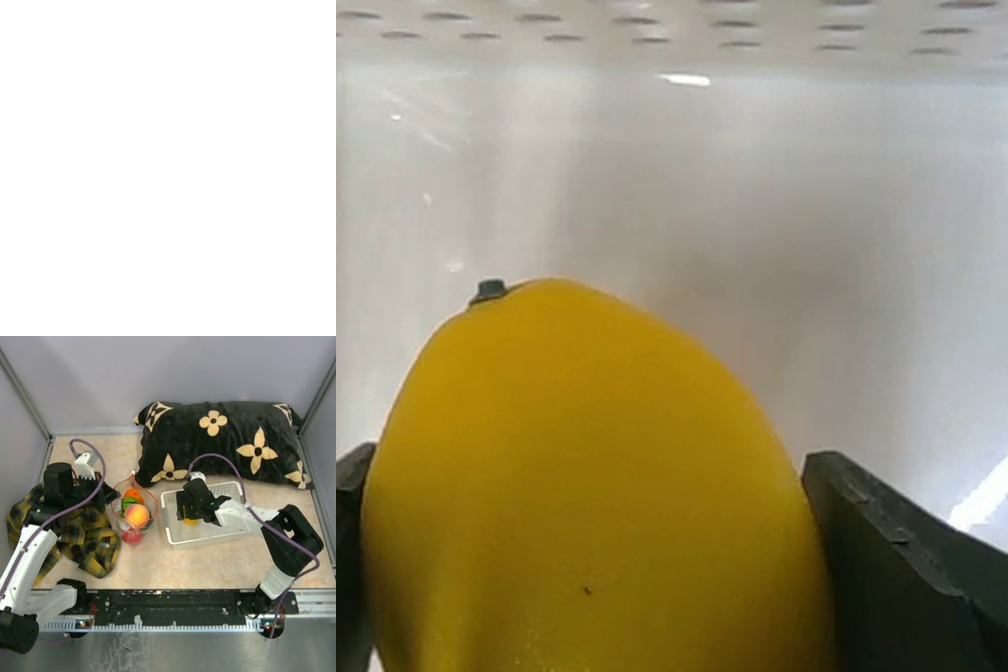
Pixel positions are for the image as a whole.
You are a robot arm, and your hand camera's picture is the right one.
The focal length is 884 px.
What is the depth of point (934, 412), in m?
0.17
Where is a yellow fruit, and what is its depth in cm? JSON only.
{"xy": [597, 571], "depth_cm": 10.2}
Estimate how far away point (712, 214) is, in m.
0.17
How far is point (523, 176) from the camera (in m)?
0.18
